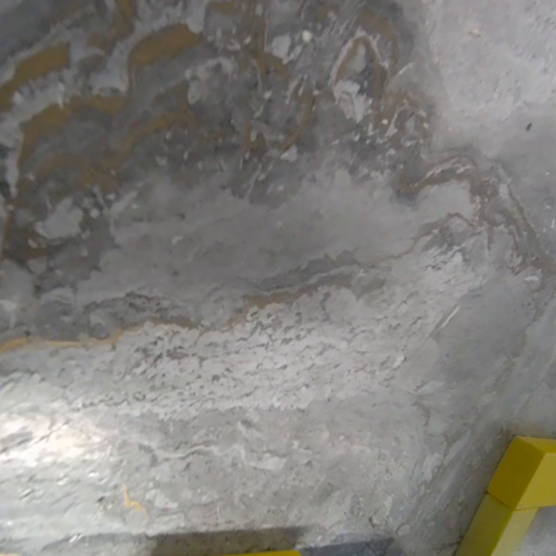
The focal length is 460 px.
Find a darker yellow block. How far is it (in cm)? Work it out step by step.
Position in the image: (501, 524)
Opposite edges: (468, 528), (515, 551)
Apparent size = sqrt((515 - 468)^2 + (551 - 528)^2) = 52 px
Real size ≈ 2.6 cm
Depth = focal length * real size / apparent size = 460 * 2.6 / 52 = 23.0 cm
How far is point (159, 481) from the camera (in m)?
0.121
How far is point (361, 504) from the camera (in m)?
0.176
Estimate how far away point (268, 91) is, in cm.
9.8
